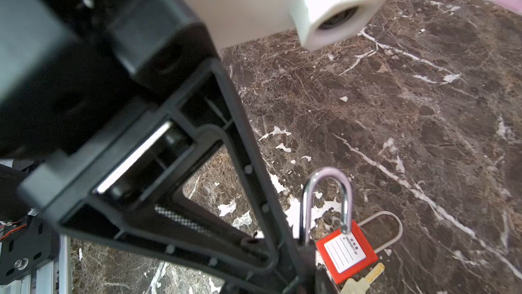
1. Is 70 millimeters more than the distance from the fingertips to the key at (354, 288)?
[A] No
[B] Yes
A
